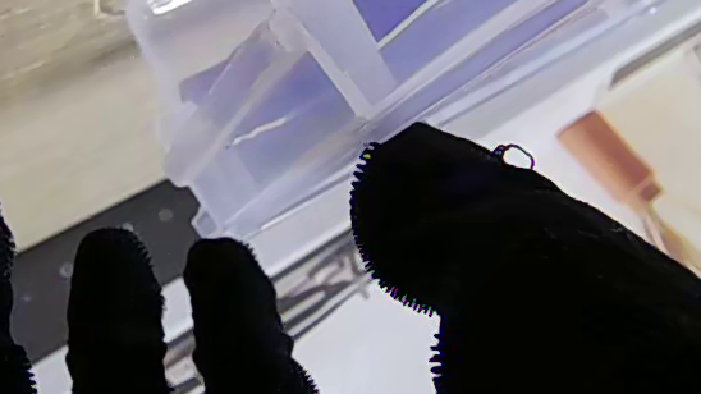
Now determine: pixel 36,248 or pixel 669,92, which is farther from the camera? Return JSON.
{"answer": "pixel 669,92"}
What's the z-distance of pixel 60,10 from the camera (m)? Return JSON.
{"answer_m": 0.160}
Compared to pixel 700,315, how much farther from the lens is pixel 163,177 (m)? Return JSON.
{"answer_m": 0.380}
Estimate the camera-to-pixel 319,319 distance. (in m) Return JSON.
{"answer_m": 0.496}
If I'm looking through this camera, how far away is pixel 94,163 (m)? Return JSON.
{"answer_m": 0.316}
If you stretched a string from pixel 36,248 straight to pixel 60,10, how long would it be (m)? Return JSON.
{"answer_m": 0.311}
